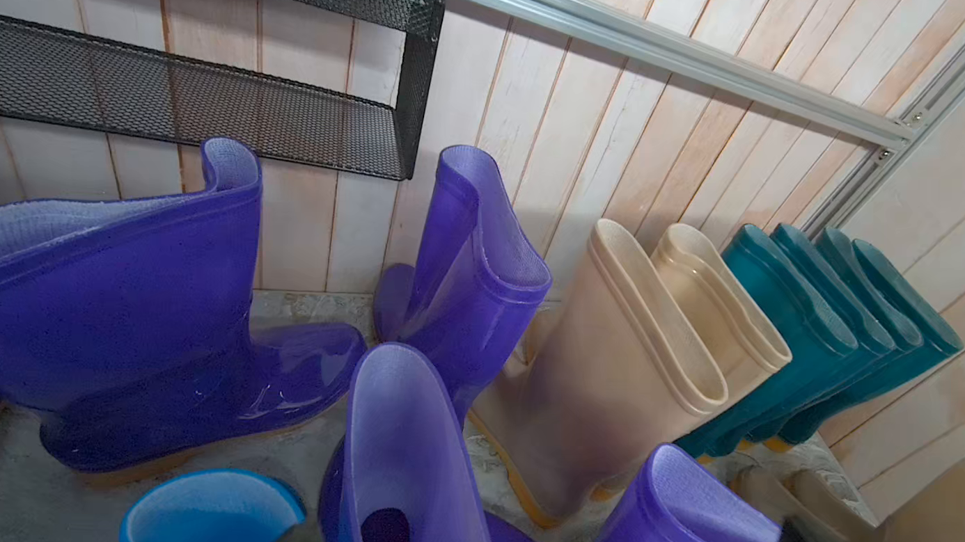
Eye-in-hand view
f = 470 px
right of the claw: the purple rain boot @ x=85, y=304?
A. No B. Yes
A. No
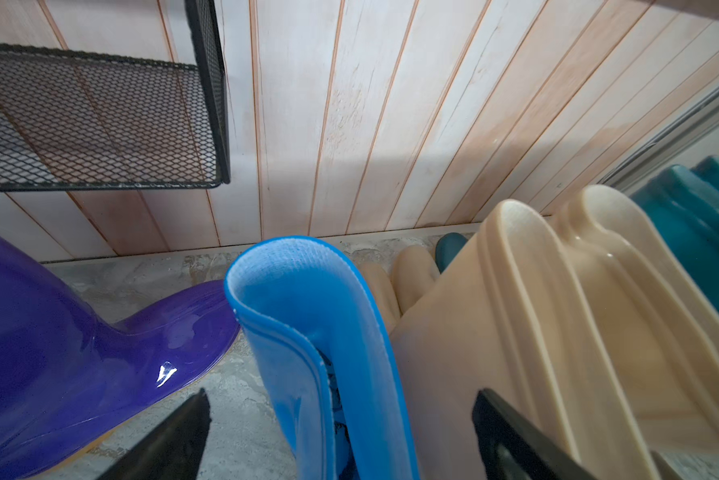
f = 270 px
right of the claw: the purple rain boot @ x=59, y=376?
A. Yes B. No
B. No
